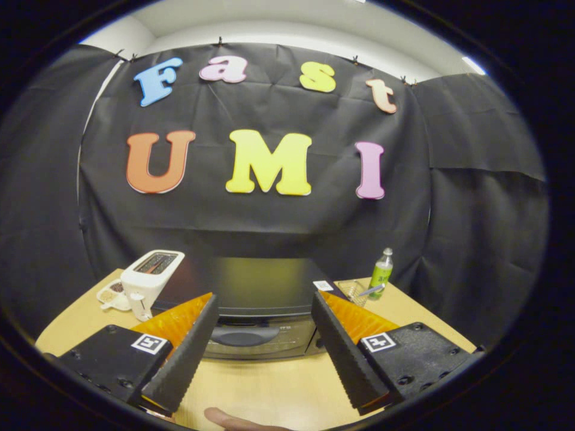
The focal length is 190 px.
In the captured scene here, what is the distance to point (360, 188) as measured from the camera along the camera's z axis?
808 mm

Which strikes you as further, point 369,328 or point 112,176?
point 112,176

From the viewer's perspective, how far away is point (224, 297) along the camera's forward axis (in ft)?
0.897

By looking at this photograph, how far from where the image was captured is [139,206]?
596 mm

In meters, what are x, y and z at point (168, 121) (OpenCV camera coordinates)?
(-0.499, -0.481, 0.619)

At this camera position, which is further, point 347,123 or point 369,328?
point 347,123

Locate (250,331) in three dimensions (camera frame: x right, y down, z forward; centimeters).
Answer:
(-4.7, 18.8, 22.0)

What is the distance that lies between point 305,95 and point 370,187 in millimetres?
591

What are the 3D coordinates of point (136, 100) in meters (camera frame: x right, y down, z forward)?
(-0.712, -0.672, 0.536)

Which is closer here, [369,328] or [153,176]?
[369,328]

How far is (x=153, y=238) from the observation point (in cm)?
62.2

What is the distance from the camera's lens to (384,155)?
82.7 centimetres

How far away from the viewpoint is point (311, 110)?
0.772 metres

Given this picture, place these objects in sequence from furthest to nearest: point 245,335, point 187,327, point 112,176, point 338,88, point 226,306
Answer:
point 338,88 > point 112,176 > point 226,306 > point 245,335 > point 187,327

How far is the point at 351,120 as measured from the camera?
2.638 feet

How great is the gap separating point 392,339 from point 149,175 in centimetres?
84.5

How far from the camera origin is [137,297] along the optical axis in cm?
27.2

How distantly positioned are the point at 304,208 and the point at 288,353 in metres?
0.611

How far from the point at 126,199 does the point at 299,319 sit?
2.567 feet

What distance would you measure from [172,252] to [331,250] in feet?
2.060

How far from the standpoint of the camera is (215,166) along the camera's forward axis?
0.696 m

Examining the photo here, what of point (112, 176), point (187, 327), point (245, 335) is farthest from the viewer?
point (112, 176)

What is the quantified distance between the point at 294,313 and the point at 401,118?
1.206 m
